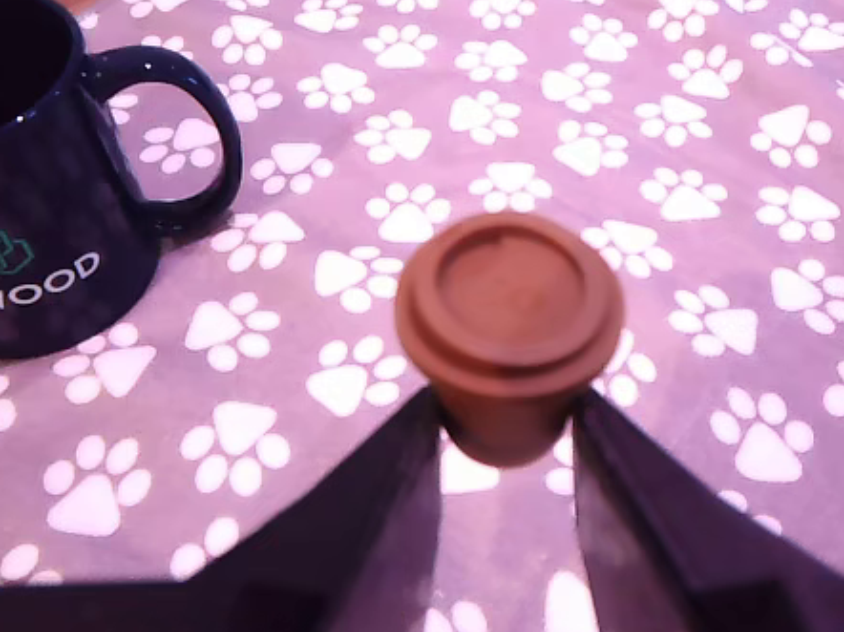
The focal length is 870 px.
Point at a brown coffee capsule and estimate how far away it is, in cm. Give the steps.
Pixel: (506, 304)
Edges: (445, 407), (563, 228)
Span in the image = sqrt((563 - 445)^2 + (407 - 228)^2) = 214 px
Actual span: about 2.8 cm
Distance from the camera = focal length * actual span / span in the image = 870 * 2.8 / 214 = 11.4 cm
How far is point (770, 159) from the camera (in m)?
0.368
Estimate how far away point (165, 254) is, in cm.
32.9
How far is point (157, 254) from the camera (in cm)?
32.4
